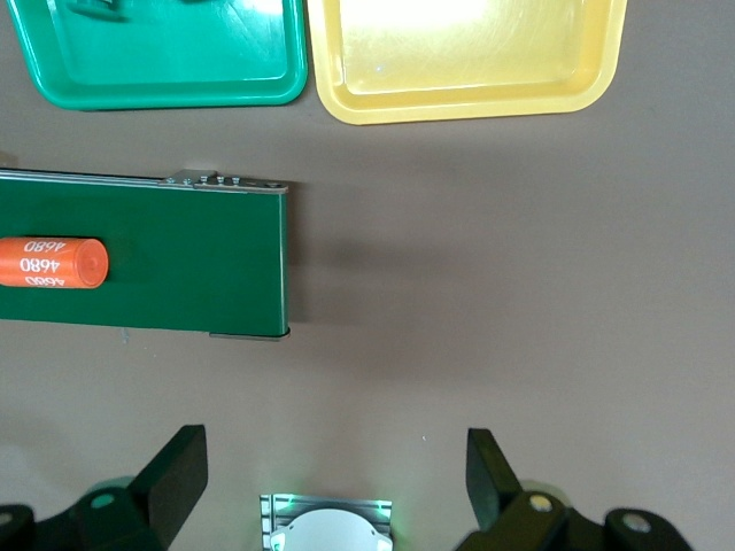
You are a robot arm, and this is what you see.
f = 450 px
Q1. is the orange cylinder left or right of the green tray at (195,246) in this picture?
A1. left

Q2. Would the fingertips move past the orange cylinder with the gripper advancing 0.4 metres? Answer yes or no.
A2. yes

